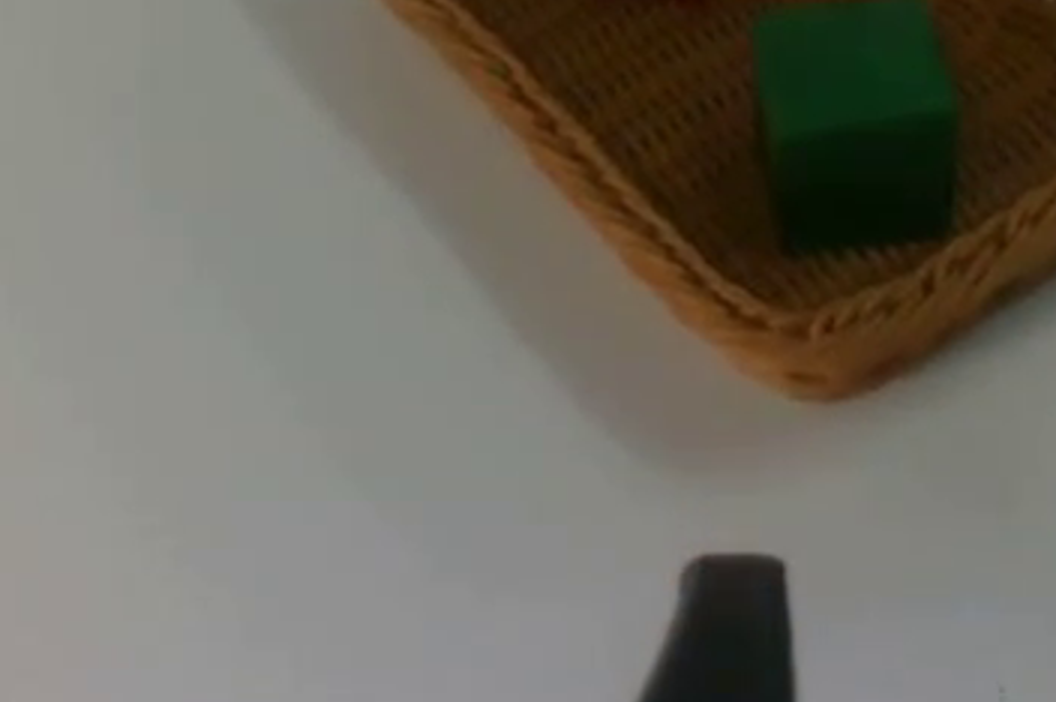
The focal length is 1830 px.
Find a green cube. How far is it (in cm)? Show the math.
Position in the image: (853, 79)
Edges: (846, 0), (874, 245)
Apparent size = sqrt((874 - 846)^2 + (245 - 0)^2) = 247 px
Actual size ≈ 6.8 cm
Depth = focal length * actual size / apparent size = 1830 * 6.8 / 247 = 50.4 cm
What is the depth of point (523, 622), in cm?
45.4
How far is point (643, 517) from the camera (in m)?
0.47
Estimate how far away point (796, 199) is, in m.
0.49
